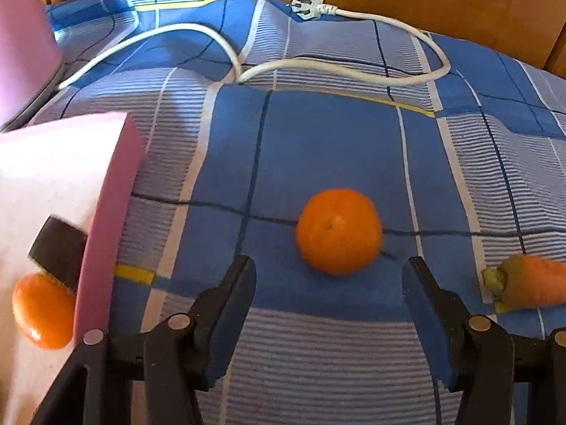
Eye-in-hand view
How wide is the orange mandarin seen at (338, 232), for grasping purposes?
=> 4cm wide.
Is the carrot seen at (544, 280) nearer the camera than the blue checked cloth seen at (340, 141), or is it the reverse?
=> The closer one is the carrot.
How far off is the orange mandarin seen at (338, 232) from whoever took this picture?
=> About 13cm.
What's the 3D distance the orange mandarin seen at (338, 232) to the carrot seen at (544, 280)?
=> Roughly 12cm in a straight line.
